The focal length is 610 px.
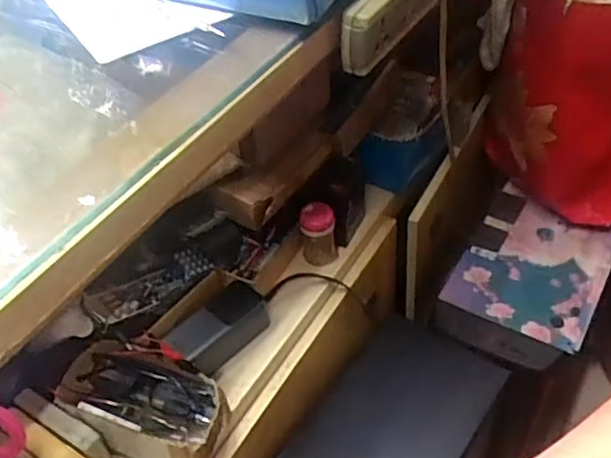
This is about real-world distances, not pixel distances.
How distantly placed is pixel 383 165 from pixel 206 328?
39.4 centimetres

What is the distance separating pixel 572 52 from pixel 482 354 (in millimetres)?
411

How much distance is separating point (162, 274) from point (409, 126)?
17.65 inches

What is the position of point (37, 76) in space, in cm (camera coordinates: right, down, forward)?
(-29.6, -16.9, 67.3)

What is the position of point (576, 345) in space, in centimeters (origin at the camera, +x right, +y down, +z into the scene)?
(36.5, 15.7, 82.1)

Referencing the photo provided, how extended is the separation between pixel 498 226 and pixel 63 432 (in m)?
0.723

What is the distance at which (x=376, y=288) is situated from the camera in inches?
36.94

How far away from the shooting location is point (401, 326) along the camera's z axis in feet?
2.823

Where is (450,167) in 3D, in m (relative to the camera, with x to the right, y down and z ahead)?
(0.232, -0.098, 0.972)

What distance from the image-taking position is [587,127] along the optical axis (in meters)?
0.860

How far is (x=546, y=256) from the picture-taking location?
0.953 m

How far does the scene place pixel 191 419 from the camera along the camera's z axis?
61.8cm

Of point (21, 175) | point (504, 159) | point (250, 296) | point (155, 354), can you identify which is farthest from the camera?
point (504, 159)

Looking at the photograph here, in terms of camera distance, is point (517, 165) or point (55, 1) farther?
point (517, 165)

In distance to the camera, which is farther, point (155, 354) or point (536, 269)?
point (536, 269)

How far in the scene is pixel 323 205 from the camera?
0.801 meters

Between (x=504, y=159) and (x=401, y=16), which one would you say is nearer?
(x=401, y=16)

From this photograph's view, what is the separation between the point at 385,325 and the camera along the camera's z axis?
86.0 centimetres

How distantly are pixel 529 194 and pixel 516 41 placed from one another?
10.99 inches

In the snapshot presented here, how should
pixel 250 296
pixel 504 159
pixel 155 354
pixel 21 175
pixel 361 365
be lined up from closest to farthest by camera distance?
1. pixel 21 175
2. pixel 155 354
3. pixel 250 296
4. pixel 361 365
5. pixel 504 159

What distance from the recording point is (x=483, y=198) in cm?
105.3

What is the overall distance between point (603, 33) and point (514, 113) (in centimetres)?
20.2

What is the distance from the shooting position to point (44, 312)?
36.8 cm
